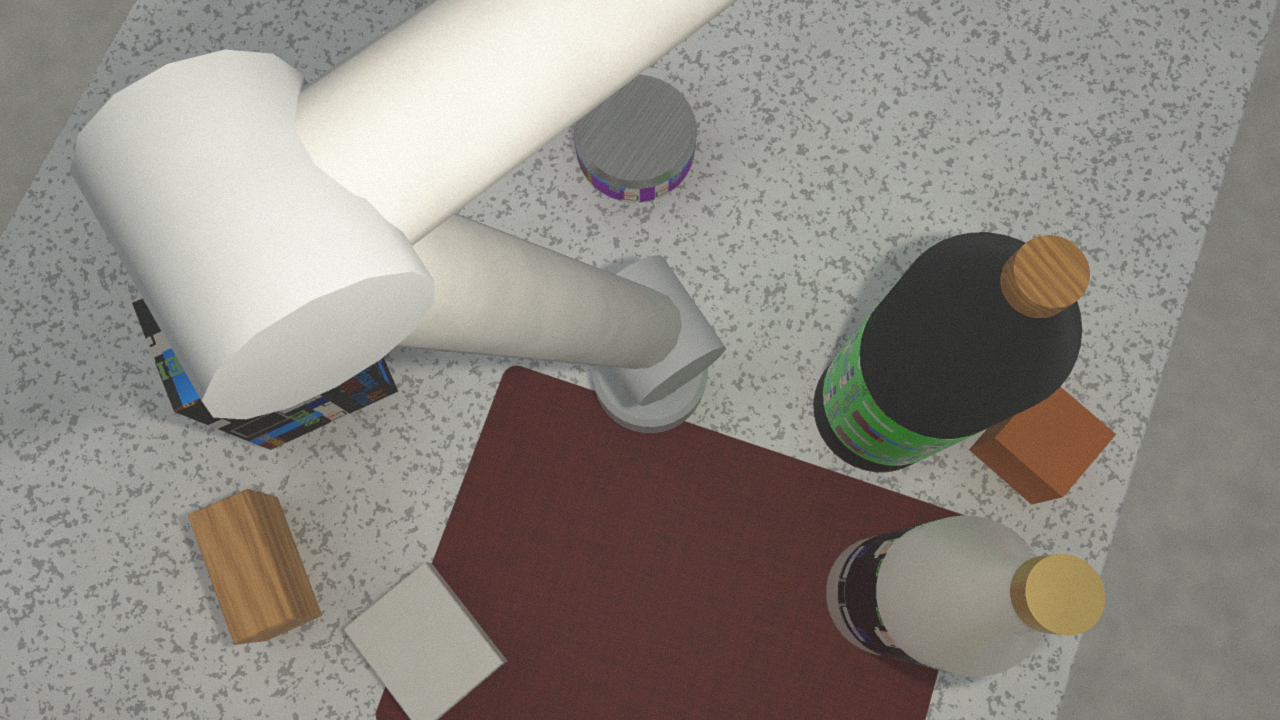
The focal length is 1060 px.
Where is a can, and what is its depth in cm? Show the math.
Position in the image: (637, 141)
Endpoints: (590, 182), (690, 106)
Size in pixels = √((690 - 590)² + (182 - 106)²) = 126 px
Physical size ≈ 8.7 cm
Distance from the camera = focal length · physical size / size in pixels = 1060 · 8.7 / 126 = 73.2 cm
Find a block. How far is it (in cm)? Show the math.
Position in the image: (1044, 447)
Endpoints: (1007, 483), (1078, 402)
Size in pixels = √((1078 - 1007)² + (483 - 402)²) = 108 px
Physical size ≈ 7.0 cm
Distance from the camera = focal length · physical size / size in pixels = 1060 · 7.0 / 108 = 68.7 cm
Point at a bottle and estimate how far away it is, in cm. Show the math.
Position in the image: (959, 595)
Endpoints: (947, 671), (983, 518)
Size in pixels = √((983 - 947)² + (671 - 518)²) = 157 px
Physical size ≈ 7.4 cm
Distance from the camera = focal length · physical size / size in pixels = 1060 · 7.4 / 157 = 50.0 cm
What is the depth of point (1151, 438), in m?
1.497
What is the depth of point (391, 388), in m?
0.707
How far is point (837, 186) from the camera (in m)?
0.756
